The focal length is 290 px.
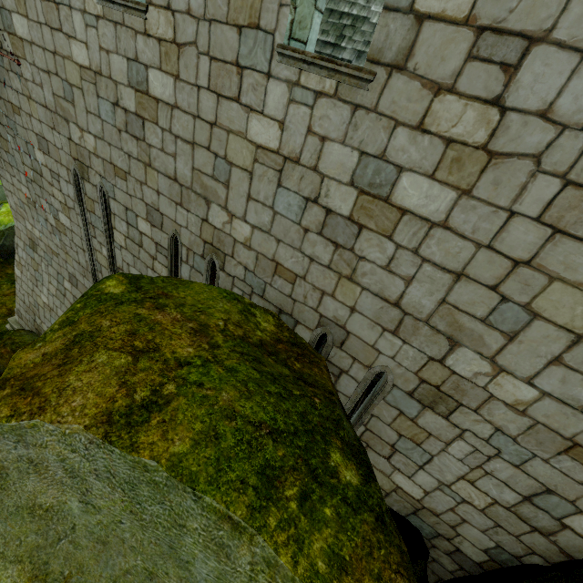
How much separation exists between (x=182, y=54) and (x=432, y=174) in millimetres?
3484

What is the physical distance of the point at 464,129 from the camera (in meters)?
2.50

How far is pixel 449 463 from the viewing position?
3963mm

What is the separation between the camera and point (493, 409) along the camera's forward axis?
3.33 metres

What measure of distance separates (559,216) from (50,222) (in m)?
10.8

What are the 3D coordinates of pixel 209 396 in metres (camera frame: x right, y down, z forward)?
(-0.61, 0.78, 2.16)

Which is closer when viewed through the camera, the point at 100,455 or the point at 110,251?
the point at 100,455

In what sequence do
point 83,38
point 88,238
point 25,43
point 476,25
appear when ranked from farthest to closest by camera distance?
1. point 88,238
2. point 25,43
3. point 83,38
4. point 476,25

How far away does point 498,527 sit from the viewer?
3943mm

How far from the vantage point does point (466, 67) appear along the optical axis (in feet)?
7.68

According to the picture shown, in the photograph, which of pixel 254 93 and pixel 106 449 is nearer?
pixel 106 449

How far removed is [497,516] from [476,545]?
841 millimetres

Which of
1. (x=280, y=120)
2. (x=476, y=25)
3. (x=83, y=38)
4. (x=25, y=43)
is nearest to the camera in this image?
(x=476, y=25)

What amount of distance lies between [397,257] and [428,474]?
3301mm

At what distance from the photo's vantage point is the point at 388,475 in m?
4.72

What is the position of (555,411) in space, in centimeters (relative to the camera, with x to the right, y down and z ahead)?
(269, 122, 297)

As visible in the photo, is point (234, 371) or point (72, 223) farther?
point (72, 223)

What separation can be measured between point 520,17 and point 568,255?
183 cm

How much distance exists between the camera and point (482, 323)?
3029 millimetres

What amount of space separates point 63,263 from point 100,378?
900cm

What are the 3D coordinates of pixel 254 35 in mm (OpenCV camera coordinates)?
(-399, -2771, 3150)

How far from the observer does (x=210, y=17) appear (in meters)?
3.34

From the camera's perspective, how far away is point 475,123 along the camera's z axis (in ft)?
8.01
